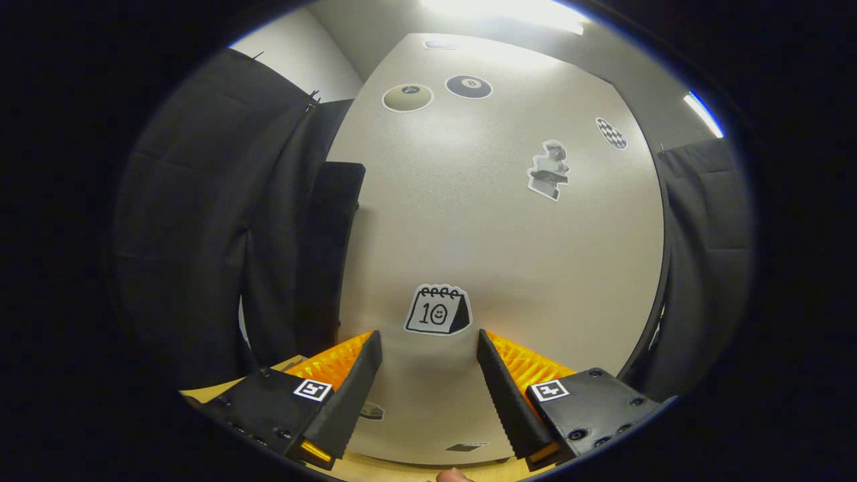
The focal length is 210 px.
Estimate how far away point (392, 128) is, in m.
0.162
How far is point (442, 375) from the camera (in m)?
0.139
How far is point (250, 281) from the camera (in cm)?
14.8
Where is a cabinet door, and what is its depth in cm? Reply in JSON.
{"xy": [495, 228], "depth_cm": 14.9}
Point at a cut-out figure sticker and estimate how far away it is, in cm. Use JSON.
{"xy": [549, 170], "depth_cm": 15.2}
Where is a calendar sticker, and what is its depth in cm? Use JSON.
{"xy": [437, 310], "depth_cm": 14.5}
